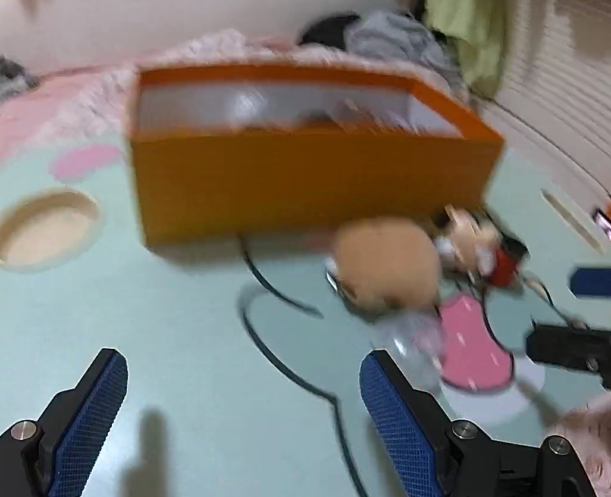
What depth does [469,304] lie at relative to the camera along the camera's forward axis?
7.67 inches

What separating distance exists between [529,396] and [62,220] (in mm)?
300

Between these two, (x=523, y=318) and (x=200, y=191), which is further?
(x=523, y=318)

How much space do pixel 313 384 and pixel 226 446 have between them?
44mm

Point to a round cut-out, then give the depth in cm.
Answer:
(44, 238), 18.6 cm

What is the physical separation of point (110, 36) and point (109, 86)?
53.3 centimetres

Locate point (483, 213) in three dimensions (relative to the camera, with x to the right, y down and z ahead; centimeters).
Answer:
(14.6, -2.8, 27.3)

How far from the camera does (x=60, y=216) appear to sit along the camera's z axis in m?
0.207

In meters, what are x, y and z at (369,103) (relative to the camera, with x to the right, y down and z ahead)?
(0.060, -0.127, 0.304)

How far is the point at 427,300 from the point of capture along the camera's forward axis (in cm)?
16.1

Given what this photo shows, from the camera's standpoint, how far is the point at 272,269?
0.189 meters

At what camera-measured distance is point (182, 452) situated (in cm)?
11.3

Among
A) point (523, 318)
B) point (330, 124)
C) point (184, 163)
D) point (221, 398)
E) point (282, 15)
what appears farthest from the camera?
point (282, 15)

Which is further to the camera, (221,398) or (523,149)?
(523,149)

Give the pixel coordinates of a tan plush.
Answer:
(386,262)

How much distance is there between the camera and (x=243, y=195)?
0.180 metres

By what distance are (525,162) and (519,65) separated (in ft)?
2.331

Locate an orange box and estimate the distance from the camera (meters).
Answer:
(303,187), 0.189 meters

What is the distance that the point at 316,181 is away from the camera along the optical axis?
18.9cm

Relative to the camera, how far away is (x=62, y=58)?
3.542ft
